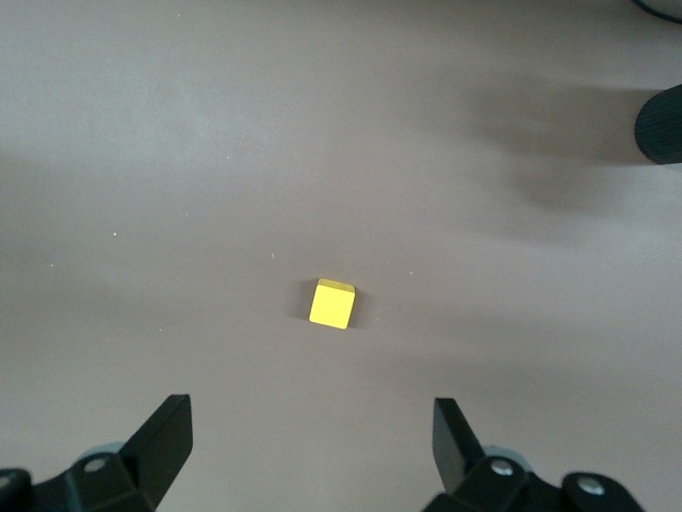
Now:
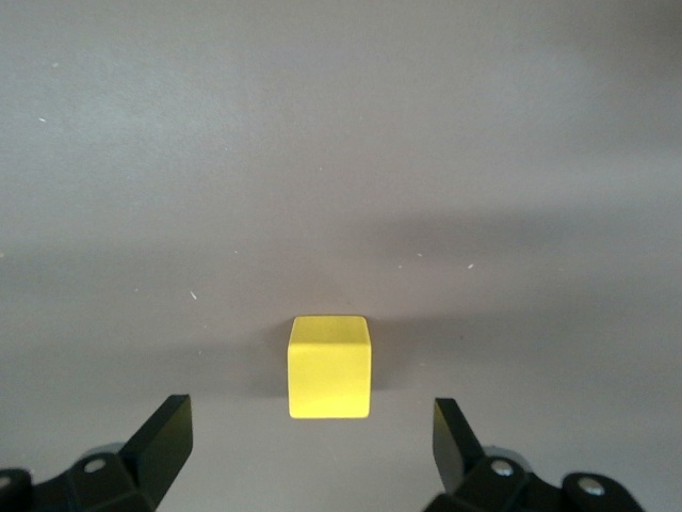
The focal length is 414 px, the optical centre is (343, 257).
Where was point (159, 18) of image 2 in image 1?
[295, 128]
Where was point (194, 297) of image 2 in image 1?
[273, 256]
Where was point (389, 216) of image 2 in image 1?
[377, 238]
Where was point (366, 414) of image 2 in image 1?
[344, 328]
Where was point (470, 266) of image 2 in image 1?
[411, 272]
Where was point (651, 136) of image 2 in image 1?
[506, 230]
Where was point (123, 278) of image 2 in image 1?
[241, 239]
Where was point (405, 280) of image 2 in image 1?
[378, 272]
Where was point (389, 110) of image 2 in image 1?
[387, 190]
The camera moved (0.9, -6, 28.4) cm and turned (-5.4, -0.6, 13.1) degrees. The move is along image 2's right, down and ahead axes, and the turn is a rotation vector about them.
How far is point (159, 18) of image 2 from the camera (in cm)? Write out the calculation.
Match in image 1: (295, 128)
Lens distortion: small
Corrected for the turn = (295, 128) rotated by (5.4, 0.6, -13.1) degrees = (264, 99)
Disparity in x = 264 − 159 = 105 px
Pixels from centre = 264 − 343 = -79 px
Depth = (focal length × move right − pixels from centre × move ahead) ÷ disparity = (414 × 0.9 − (-79) × 28.4) ÷ 105 = (372.6 − (-2243.6)) ÷ 105 = 2616.2 ÷ 105 = 24.9 cm
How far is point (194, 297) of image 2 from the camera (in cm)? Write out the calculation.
Match in image 1: (273, 256)
Lens distortion: small
Corrected for the turn = (273, 256) rotated by (5.4, 0.6, -13.1) degrees = (274, 233)
Disparity in x = 274 − 194 = 80 px
Pixels from centre = 274 − 343 = -69 px
Depth = (focal length × move right − pixels from centre × move ahead) ÷ disparity = (414 × 0.9 − (-69) × 28.4) ÷ 80 = (372.6 − (-1959.6)) ÷ 80 = 2332.2 ÷ 80 = 29.2 cm
